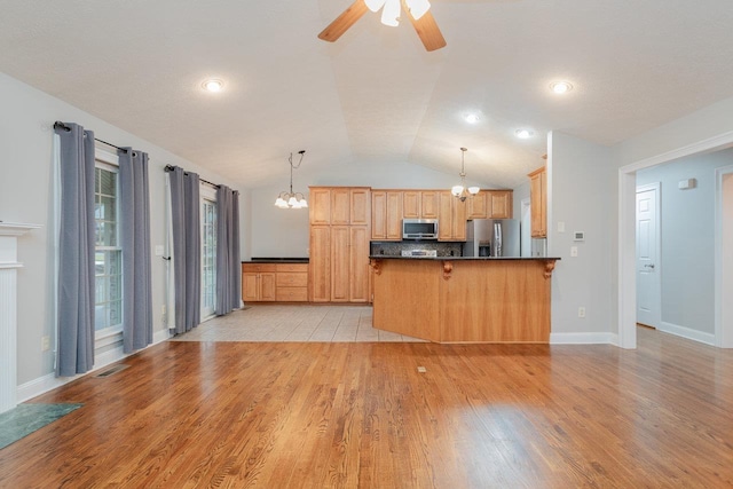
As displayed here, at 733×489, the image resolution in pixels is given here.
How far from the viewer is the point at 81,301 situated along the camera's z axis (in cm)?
316

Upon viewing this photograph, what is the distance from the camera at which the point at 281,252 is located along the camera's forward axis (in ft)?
26.8

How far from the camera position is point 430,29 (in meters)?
2.18

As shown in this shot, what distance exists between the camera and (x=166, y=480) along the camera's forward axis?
1.82 meters

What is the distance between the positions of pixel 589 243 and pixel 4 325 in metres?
5.53

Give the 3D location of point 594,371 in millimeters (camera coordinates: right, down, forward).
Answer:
(2100, 1168, 3465)

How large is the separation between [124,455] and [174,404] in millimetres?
682

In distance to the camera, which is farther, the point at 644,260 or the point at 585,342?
the point at 644,260

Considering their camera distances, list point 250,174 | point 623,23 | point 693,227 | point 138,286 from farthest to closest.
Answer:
point 250,174
point 693,227
point 138,286
point 623,23

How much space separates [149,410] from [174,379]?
654 millimetres

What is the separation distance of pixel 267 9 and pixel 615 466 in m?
3.55

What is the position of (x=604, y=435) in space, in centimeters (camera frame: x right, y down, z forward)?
(142, 114, 225)

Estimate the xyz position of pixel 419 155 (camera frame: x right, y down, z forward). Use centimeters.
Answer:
(101, -169, 714)

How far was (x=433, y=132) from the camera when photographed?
564 cm

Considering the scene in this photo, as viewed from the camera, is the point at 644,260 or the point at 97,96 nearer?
the point at 97,96

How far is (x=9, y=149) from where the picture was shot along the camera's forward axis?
2727mm

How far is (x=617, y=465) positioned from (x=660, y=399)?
1.25m

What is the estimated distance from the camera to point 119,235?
398 cm

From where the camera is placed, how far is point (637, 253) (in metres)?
5.72

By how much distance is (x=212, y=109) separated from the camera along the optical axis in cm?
403

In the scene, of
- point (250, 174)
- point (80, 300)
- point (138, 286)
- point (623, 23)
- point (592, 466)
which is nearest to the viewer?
point (592, 466)

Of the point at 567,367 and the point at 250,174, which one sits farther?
the point at 250,174

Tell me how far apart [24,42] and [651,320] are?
7.39m
